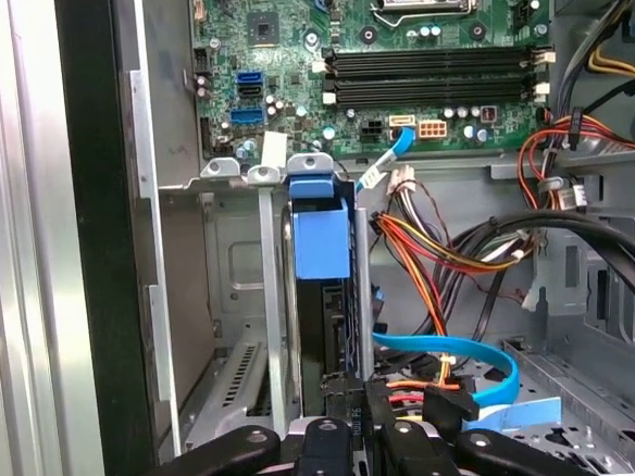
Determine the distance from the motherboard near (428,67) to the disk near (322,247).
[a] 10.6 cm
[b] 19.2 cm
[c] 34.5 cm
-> [b]
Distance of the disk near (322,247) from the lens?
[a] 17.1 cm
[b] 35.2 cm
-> [a]
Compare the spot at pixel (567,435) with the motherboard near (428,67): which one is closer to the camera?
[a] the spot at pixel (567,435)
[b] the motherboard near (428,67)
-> [a]
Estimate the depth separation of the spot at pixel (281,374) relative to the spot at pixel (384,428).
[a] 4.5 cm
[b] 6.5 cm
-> [b]
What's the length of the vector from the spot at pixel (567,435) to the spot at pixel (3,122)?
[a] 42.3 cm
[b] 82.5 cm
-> [a]
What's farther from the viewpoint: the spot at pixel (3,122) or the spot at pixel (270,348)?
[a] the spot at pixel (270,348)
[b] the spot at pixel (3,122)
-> [b]
